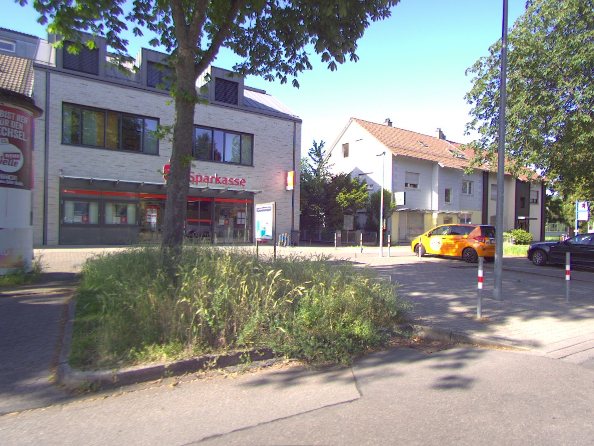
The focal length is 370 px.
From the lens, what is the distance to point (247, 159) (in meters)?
21.6

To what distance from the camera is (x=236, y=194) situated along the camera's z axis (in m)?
20.8

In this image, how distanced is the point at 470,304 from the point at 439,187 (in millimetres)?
24714

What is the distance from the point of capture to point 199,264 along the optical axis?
5.14 m

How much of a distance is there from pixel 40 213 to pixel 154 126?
42.8 ft

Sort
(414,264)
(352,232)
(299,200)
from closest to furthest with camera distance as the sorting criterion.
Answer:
1. (414,264)
2. (352,232)
3. (299,200)

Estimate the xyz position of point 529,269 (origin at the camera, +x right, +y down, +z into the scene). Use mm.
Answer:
(8258, 1580, 12955)

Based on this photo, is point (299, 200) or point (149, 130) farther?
point (299, 200)

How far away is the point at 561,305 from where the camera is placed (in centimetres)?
724

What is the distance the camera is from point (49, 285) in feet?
25.4

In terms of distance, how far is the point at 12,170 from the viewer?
8.11 m

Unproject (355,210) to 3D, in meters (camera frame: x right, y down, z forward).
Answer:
(4.32, -0.90, 26.84)

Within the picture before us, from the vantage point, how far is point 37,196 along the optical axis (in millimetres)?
15789

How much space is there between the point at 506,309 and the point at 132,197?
54.2 ft

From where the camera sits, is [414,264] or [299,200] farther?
[299,200]

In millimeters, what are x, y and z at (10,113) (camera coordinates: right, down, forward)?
(-6273, -2310, 8051)

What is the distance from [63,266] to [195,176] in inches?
377

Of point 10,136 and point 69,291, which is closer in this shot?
point 69,291

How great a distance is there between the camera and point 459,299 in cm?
745

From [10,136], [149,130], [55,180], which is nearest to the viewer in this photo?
[149,130]

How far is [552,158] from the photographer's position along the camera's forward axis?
65.0 ft

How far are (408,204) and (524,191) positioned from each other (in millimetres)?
16582

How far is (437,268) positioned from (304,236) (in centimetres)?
1658
